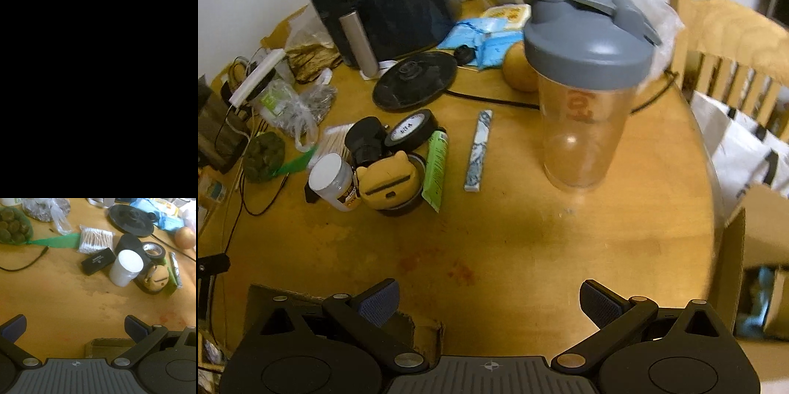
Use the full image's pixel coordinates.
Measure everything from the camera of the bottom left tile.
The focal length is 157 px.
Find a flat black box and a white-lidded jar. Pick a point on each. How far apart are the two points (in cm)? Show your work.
Flat black box: pixel (98, 263), depth ≈ 28.8 cm
White-lidded jar: pixel (126, 268), depth ≈ 25.1 cm
Gap across the image ≈ 4.4 cm
Depth gap = 28.8 - 25.1 = 3.7 cm
Distance = √(gap across the image² + depth gap²) = √(4.4² + 3.7²) = 5.7 cm
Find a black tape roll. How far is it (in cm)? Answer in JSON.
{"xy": [154, 250], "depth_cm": 34.6}
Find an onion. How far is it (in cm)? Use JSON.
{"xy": [185, 237], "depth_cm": 35.3}
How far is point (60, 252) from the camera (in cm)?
31.9
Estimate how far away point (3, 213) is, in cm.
30.3
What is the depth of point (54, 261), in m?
0.31
